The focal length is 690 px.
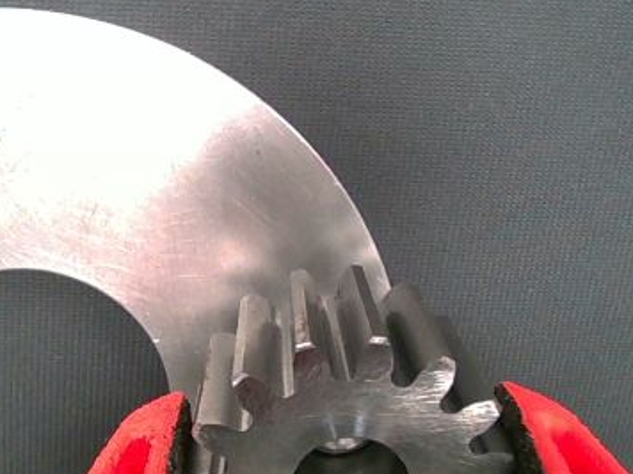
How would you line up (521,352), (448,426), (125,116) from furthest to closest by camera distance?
(521,352)
(125,116)
(448,426)

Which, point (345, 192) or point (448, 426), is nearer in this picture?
point (448, 426)

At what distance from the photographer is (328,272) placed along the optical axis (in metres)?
0.122

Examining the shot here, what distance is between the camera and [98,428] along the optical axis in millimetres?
131

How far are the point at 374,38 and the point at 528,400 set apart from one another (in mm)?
66

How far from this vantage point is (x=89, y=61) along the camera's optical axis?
111mm

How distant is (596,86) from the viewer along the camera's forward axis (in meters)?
0.126

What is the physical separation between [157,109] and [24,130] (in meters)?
0.022

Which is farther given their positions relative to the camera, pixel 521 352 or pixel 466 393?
pixel 521 352

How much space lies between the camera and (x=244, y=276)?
0.121 meters

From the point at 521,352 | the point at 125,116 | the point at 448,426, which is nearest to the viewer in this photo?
the point at 448,426

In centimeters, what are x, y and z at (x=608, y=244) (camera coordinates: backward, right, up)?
(-13.4, 5.6, -0.1)

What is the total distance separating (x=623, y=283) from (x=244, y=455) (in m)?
0.089

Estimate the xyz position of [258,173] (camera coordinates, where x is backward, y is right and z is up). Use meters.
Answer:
(-0.117, -0.010, 0.011)

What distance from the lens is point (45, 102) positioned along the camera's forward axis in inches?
4.38

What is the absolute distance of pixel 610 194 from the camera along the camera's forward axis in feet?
0.431

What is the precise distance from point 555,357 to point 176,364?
7.5cm

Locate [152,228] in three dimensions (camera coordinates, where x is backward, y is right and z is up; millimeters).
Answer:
(-118, -29, 1)

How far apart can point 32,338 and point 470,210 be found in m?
0.085

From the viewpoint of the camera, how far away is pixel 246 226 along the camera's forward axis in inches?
4.69

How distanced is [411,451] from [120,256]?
62 millimetres

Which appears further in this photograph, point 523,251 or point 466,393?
point 523,251

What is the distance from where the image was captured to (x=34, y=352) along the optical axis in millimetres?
126
